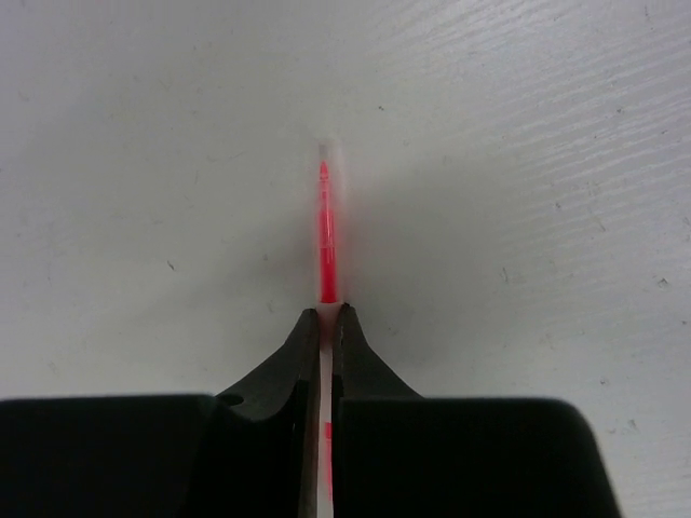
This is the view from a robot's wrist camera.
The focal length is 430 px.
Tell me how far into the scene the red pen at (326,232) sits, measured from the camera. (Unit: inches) 5.7in
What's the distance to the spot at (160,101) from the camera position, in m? 0.143m
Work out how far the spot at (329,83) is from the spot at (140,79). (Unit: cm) 6.6cm
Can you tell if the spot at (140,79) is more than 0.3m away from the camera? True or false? False
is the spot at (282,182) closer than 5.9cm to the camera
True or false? False
